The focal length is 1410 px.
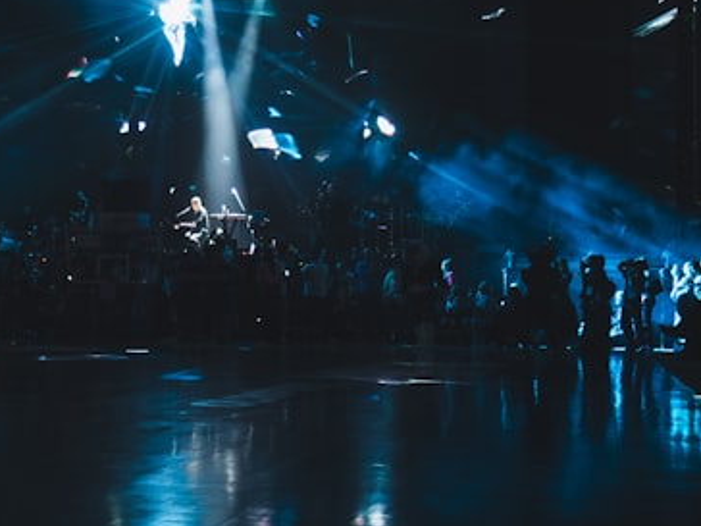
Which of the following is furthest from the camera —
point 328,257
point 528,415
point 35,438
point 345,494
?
point 328,257

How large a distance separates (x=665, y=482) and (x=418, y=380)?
6.00m

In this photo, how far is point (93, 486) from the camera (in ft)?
14.7

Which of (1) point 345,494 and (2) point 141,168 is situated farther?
(2) point 141,168

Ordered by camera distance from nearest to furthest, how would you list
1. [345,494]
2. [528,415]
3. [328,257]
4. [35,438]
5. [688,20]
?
[345,494] < [35,438] < [528,415] < [688,20] < [328,257]

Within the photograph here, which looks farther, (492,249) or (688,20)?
(492,249)

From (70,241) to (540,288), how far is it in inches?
294

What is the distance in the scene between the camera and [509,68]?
22.3 metres

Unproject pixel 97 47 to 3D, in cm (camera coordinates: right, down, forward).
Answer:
(-442, -376, 2425)

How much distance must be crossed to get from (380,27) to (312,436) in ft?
56.8

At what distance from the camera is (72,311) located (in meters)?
20.4

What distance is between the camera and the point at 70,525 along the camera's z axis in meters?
3.74

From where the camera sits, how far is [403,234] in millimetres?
21959

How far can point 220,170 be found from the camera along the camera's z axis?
2385cm

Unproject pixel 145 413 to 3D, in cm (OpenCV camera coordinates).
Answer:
(-107, 78, 731)

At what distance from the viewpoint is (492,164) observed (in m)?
22.3

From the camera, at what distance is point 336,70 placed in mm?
23192

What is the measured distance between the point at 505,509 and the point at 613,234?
17571 millimetres

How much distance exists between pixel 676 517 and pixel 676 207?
1550 cm

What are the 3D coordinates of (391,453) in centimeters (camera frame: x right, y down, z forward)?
(16, 76, 565)

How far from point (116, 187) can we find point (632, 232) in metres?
7.85

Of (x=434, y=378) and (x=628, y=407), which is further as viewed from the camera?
(x=434, y=378)

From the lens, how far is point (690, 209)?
1768 cm
